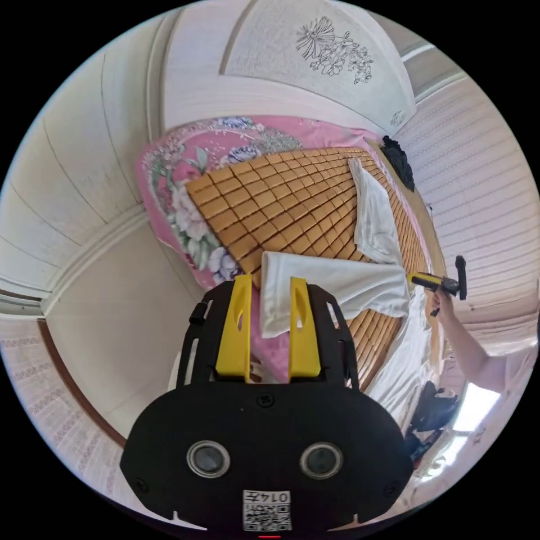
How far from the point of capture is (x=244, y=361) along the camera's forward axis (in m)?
0.06

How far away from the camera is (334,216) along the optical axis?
38.8 centimetres

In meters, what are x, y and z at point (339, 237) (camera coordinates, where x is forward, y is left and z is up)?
(0.386, -0.175, 0.100)

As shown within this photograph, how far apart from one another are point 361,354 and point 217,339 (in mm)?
430

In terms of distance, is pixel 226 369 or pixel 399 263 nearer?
pixel 226 369

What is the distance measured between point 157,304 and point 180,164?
73.7 centimetres

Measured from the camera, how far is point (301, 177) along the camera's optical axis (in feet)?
1.20

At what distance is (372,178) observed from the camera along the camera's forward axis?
53.7cm

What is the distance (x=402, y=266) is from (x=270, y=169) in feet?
1.95

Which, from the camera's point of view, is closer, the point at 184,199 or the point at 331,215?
the point at 184,199

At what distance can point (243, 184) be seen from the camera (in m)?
0.29

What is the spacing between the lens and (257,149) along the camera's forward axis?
0.33 metres

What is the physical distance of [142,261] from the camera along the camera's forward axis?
0.70 metres

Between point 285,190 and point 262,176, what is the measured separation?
6.0cm

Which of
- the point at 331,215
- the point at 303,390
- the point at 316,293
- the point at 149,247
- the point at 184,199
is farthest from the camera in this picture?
the point at 149,247

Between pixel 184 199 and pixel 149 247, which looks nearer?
pixel 184 199

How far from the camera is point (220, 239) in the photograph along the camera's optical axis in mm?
259

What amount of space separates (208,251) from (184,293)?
652 mm

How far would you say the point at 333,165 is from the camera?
1.475ft

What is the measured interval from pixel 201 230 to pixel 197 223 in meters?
0.02

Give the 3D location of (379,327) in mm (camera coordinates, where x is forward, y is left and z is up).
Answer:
(399, -323, -156)

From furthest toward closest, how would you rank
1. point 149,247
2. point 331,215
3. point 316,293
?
point 149,247, point 331,215, point 316,293

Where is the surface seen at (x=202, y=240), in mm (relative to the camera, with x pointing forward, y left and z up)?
(264, 126, 64)
